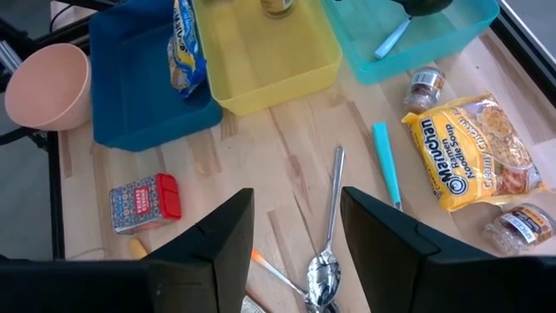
Is the gap between the fingertips and the blue-handled utensil seen at (391, 38) smaller than 0.25 metres?
[A] Yes [B] No
=> [B]
What's the distance between the gripper's fingertips and the ramen packet seen at (473, 152)?
[A] 0.31 metres [B] 0.10 metres [C] 0.06 metres [D] 0.18 metres
=> [A]
